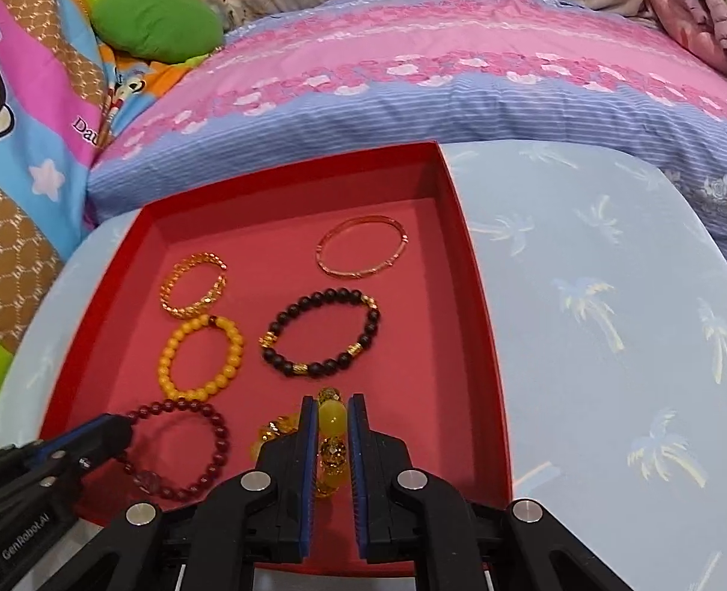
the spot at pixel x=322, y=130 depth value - 35 centimetres.
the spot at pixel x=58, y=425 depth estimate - 16 centimetres.
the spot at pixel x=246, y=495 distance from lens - 7 centimetres.
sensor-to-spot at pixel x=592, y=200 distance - 24 centimetres.
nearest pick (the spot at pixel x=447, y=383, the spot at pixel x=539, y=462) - The spot at pixel x=539, y=462.
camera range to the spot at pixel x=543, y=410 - 16 centimetres.
